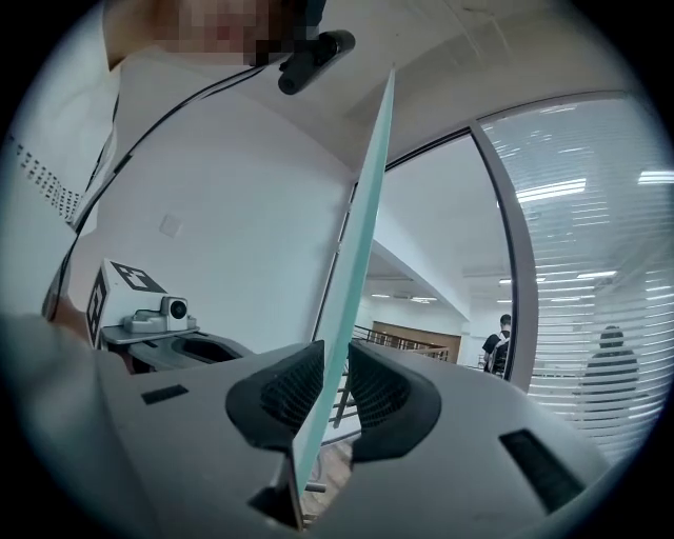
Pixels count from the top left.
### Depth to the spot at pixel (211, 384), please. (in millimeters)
Depth: 46 mm.

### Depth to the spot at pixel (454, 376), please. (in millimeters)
Depth: 53 mm.

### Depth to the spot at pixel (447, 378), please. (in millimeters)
Depth: 53 mm.

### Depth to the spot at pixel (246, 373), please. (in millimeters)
Depth: 59 mm.

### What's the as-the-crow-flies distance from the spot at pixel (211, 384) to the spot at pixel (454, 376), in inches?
The distance is about 4.1 in.

